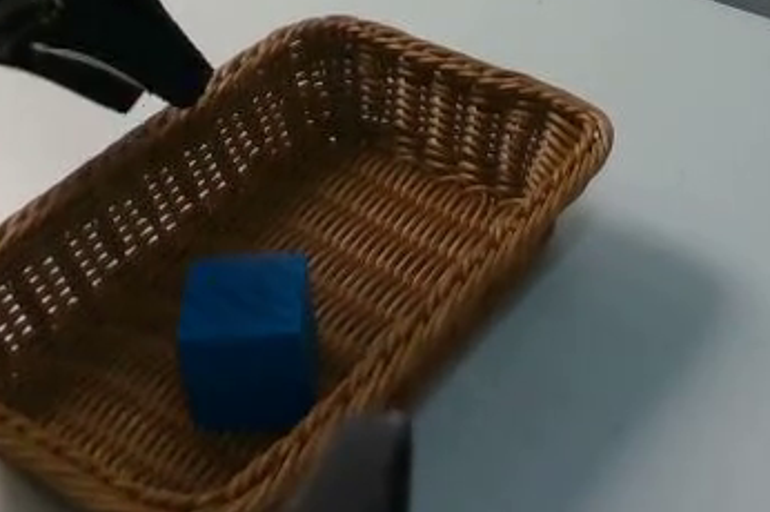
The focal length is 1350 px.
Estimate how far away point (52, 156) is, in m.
0.731
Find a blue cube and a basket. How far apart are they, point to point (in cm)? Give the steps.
Blue cube: pixel (245, 319), depth ≈ 53.4 cm
Basket: pixel (359, 145), depth ≈ 71.6 cm
Gap in the image plane ≈ 7.5 cm
Depth gap = 71.6 − 53.4 = 18.2 cm
Total distance = √(gap in the image plane² + depth gap²) = √(7.5² + 18.2²) = 19.7 cm
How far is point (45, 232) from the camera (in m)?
0.592
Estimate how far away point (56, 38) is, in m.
0.536
